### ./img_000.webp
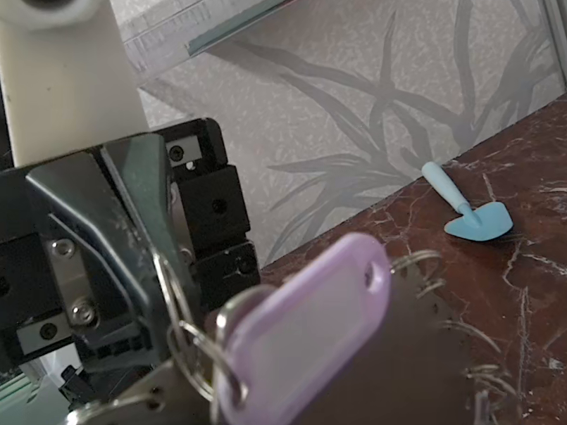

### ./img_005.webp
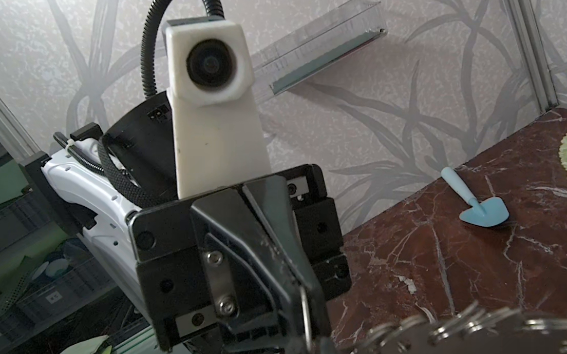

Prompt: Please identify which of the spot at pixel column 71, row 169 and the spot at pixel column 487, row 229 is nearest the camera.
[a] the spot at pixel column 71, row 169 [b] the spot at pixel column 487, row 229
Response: [a]

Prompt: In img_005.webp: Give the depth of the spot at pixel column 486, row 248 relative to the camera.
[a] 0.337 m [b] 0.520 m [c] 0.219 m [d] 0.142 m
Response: [b]

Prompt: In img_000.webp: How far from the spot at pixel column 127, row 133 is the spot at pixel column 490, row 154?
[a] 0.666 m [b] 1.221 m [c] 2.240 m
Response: [a]

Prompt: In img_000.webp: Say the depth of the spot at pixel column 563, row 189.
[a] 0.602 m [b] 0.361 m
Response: [a]

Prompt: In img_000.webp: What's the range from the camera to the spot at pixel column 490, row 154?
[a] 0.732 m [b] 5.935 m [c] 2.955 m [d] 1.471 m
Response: [a]

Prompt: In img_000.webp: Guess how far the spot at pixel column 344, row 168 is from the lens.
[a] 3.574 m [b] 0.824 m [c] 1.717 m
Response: [b]

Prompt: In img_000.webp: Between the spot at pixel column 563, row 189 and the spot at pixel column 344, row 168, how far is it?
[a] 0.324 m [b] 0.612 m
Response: [a]

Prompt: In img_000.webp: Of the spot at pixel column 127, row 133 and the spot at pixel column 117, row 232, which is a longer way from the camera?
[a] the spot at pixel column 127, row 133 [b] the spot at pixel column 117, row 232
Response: [a]

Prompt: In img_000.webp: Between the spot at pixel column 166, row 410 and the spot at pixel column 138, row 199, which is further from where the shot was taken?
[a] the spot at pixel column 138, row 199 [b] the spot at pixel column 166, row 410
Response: [a]

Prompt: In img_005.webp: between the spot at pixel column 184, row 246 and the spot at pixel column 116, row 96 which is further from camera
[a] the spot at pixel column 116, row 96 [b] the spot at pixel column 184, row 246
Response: [a]

